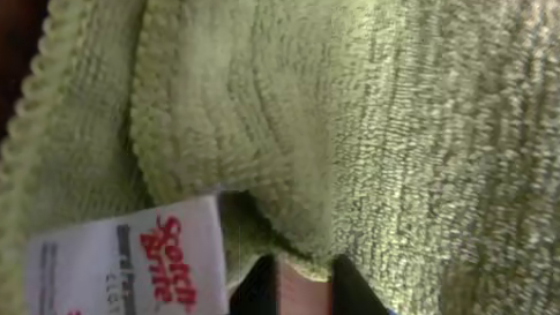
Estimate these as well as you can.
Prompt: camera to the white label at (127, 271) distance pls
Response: 0.068 m

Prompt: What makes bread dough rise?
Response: Yeast

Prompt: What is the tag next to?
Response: The tag is next to the folded, ribbed green cloth.

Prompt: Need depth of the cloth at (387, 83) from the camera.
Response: 0.104 m

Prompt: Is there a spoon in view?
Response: No, there is no spoon in view.

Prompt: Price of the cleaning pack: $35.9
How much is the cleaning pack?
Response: $35.9

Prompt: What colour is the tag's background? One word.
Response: White

